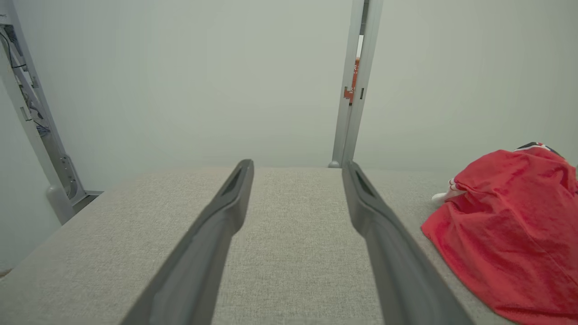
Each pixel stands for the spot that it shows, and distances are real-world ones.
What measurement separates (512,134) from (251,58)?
0.942 m

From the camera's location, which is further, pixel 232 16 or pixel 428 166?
pixel 428 166

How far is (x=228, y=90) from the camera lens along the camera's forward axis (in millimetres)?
680

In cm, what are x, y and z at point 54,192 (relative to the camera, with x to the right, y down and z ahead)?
(-63.9, 10.1, 57.4)

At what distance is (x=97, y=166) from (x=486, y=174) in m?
1.077

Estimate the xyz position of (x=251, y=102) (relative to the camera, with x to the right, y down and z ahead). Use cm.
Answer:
(-11.7, -16.9, 69.8)

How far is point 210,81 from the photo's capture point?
669 mm

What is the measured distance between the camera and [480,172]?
264 millimetres

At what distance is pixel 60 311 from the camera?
7.96 inches

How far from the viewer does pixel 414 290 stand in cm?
5.4

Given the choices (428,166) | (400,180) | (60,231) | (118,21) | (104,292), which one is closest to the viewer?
(104,292)

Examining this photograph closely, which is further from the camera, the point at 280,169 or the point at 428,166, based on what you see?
the point at 428,166

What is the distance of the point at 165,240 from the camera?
283mm

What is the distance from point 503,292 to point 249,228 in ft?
0.942

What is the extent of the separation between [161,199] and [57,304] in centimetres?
17.5

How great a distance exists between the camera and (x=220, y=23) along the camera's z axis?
1.969 feet

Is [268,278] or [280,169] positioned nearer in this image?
[268,278]

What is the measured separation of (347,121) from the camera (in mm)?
734

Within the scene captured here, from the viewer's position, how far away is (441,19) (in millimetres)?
598

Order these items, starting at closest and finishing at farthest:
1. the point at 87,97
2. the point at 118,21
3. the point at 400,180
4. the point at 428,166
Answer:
the point at 400,180 → the point at 118,21 → the point at 87,97 → the point at 428,166

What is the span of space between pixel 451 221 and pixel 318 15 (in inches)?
22.84

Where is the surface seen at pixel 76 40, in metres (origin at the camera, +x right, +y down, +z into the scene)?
(-0.611, -0.334, 0.605)

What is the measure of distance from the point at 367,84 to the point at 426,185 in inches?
14.81
